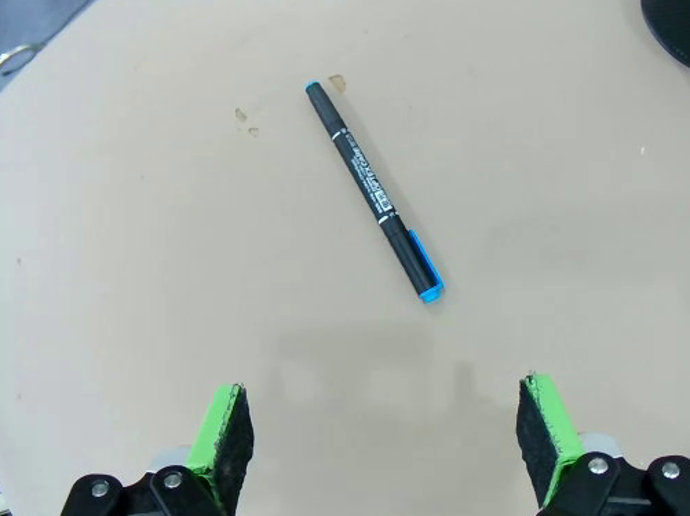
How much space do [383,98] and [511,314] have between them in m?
0.131

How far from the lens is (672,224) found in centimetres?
22.3

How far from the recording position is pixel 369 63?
0.859 ft

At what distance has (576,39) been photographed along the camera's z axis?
242 millimetres

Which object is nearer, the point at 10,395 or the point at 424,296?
the point at 424,296

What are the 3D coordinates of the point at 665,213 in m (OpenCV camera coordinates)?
(0.168, -0.023, 0.224)

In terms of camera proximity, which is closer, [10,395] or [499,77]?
[499,77]

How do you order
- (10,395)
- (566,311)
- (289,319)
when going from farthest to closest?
(10,395)
(289,319)
(566,311)

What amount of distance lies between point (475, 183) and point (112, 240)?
212 millimetres

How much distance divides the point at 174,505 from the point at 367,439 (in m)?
0.165

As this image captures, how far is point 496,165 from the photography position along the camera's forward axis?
24.4cm

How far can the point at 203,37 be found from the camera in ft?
0.931

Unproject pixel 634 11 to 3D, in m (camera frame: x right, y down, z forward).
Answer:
(0.171, -0.148, 0.236)

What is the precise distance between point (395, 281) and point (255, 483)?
134mm

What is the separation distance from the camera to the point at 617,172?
0.231 metres

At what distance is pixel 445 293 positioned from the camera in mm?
242

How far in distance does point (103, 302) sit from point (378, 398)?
17.1 centimetres

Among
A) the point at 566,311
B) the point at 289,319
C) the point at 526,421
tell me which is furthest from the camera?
the point at 289,319

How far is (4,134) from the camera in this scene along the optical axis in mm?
310

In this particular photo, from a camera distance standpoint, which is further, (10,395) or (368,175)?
(10,395)

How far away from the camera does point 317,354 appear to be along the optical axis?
25.1 centimetres

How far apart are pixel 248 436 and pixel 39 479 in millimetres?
251

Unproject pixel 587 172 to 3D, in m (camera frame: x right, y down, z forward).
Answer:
(0.125, -0.044, 0.234)
